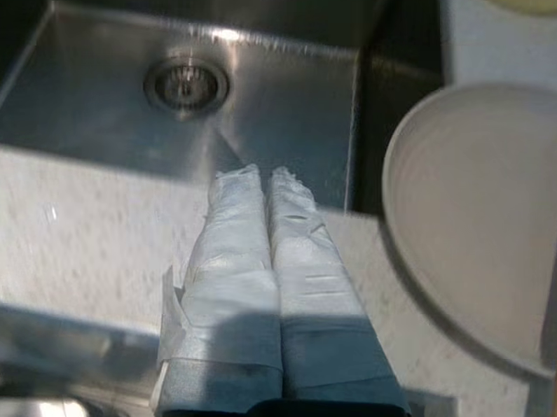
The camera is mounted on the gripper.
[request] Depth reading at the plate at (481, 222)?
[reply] Roughly 0.299 m
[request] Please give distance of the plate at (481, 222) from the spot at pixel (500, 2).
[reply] Roughly 0.223 m
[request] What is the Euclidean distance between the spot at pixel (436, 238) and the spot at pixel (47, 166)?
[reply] Roughly 0.247 m
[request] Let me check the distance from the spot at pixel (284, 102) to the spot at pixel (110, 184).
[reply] Roughly 0.391 m
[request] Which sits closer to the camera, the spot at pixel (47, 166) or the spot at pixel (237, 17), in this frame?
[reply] The spot at pixel (47, 166)
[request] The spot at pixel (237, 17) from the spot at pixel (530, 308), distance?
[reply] Roughly 0.551 m
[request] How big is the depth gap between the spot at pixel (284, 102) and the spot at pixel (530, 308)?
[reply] Roughly 0.355 m
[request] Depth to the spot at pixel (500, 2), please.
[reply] Roughly 0.409 m
